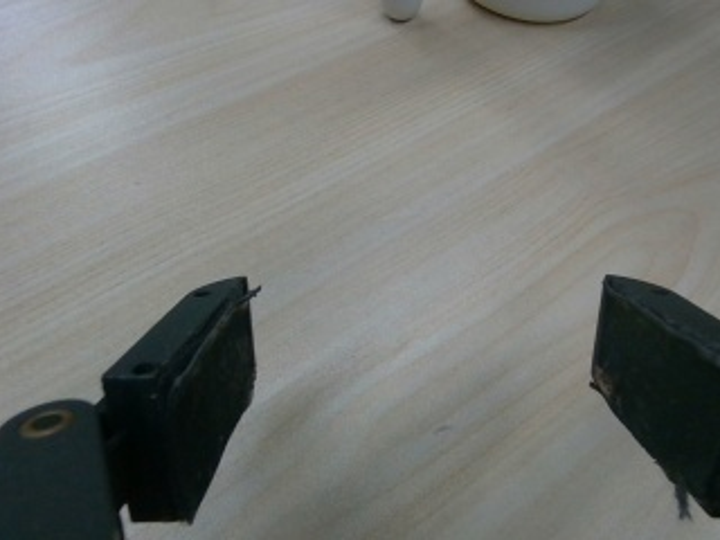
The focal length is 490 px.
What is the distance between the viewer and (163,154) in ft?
0.54

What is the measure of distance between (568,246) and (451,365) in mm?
55

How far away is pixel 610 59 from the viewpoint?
0.19 metres

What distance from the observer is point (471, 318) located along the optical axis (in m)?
0.13

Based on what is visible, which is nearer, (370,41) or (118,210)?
(118,210)

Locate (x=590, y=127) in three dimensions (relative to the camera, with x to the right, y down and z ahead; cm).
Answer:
(8.4, -5.2, 17.2)

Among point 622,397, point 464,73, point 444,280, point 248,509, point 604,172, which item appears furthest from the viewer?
point 464,73

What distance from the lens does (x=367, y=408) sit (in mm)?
120

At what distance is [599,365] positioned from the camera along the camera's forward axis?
9.2 centimetres

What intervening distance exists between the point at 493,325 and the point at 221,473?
0.254ft

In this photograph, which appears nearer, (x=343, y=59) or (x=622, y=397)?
(x=622, y=397)

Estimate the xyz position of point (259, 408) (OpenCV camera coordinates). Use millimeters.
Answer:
(-24, 34, 120)

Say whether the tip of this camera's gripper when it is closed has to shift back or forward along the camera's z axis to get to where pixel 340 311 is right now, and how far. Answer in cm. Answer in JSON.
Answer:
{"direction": "forward", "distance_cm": 2.1}

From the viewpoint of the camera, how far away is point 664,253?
5.67 inches

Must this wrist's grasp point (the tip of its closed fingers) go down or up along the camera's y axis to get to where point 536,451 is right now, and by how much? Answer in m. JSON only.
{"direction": "down", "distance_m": 0.036}

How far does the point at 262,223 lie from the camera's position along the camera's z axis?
0.490 feet

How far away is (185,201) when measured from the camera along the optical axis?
15.4 centimetres

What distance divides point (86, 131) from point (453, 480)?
0.522 feet

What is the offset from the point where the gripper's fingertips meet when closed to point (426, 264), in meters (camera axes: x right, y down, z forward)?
(0.003, -0.009, 0.029)

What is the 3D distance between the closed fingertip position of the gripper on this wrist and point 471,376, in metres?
0.03

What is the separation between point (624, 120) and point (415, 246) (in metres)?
0.10

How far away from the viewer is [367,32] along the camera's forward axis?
0.656 ft

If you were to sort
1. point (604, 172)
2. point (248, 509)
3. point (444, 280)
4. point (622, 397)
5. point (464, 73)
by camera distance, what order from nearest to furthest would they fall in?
1. point (622, 397)
2. point (248, 509)
3. point (444, 280)
4. point (604, 172)
5. point (464, 73)

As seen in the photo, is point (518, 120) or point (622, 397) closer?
point (622, 397)

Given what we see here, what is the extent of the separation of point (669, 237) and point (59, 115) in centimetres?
20.6

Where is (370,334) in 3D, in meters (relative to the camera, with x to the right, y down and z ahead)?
(0.003, 0.017, 0.130)

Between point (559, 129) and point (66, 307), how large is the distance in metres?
0.17
